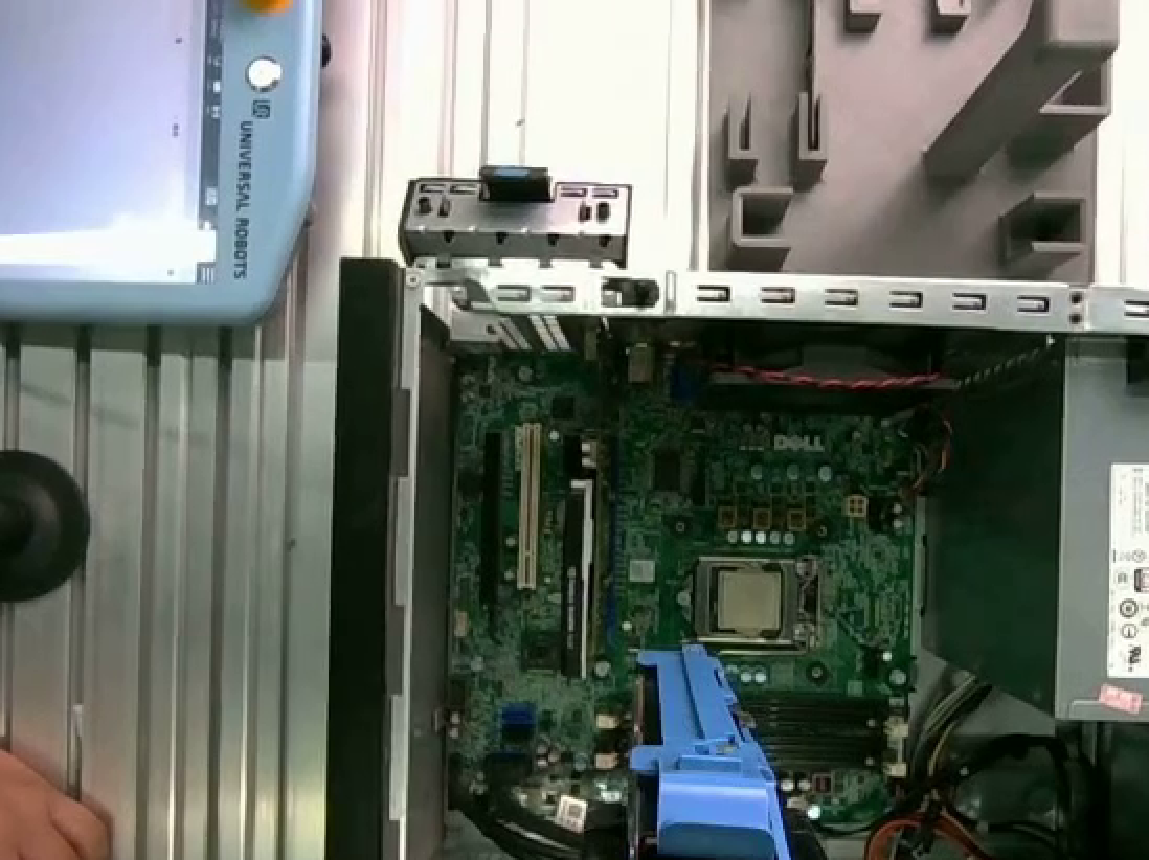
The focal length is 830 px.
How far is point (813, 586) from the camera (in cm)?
43.4
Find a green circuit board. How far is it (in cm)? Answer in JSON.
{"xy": [633, 517], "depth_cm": 43.7}
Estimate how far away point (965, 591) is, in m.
0.39
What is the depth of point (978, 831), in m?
0.42
